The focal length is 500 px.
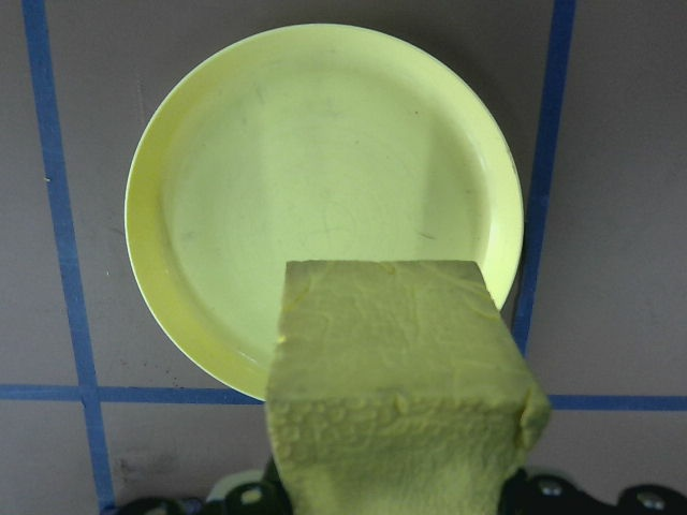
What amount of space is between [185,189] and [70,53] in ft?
0.255

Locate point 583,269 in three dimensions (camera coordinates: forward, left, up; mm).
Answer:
(259, -123, -7)

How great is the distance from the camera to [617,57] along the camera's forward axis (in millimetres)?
227

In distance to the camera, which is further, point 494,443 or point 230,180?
point 230,180

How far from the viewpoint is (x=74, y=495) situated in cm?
29.9

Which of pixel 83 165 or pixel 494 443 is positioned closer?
pixel 494 443

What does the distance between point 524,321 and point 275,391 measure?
19.8 cm

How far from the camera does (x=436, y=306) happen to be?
128mm

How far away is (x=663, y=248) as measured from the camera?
10.08 inches

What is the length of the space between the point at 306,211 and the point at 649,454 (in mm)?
252

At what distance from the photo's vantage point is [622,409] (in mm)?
286

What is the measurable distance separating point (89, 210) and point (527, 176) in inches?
8.53

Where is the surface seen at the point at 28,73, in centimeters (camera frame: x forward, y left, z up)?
(22.5, 14.6, 8.4)

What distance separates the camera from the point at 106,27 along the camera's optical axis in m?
0.220

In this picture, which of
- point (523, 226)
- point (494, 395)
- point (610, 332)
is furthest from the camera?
point (610, 332)

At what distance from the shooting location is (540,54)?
0.226 meters

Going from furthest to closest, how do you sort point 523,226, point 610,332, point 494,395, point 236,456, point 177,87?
point 236,456 > point 610,332 > point 523,226 > point 177,87 > point 494,395

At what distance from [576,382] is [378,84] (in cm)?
19.7

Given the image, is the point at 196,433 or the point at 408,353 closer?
the point at 408,353

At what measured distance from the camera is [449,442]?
0.105 metres

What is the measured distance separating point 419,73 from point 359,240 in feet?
0.273

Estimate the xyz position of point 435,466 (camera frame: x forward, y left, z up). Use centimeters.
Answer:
(10.8, -1.9, -4.6)

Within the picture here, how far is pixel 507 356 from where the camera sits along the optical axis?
112 millimetres
